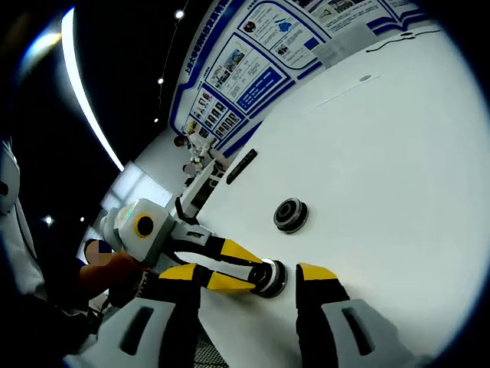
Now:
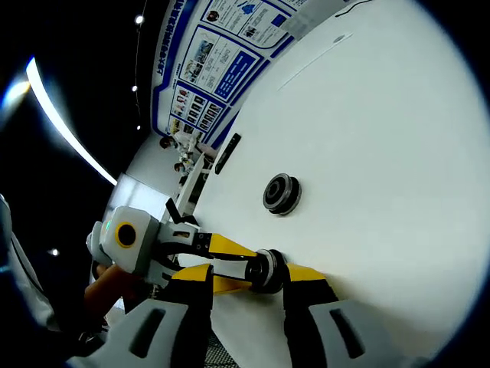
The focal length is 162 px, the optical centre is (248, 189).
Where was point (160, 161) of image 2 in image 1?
[170, 158]
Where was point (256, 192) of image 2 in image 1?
[266, 209]
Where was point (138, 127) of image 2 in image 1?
[156, 120]
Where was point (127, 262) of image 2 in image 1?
[140, 251]
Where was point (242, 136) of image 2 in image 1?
[258, 153]
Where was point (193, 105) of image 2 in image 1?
[213, 110]
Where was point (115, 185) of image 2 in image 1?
[122, 172]
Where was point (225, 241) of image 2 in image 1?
[237, 246]
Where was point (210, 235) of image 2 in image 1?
[223, 240]
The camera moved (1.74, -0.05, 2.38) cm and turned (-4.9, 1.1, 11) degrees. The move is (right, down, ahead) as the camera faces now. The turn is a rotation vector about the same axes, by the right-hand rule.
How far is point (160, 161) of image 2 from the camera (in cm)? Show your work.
Same point in image 1: (170, 158)
Lens distortion: too large to triangulate
Depth ≈ 395.4 cm
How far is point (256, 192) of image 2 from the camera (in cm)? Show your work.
Same point in image 1: (266, 209)
Lens distortion: small
Corrected for the turn = (266, 209) rotated by (4.9, -1.1, -11) degrees = (265, 192)
Parallax in x = 265 − 256 = 9 px, too small to triangulate
Depth ≈ 24.6 cm
